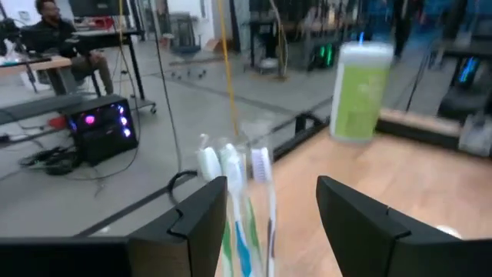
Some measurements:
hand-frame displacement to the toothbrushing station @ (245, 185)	Left 1 centimetre, then down 5 centimetres, then forward 9 centimetres.
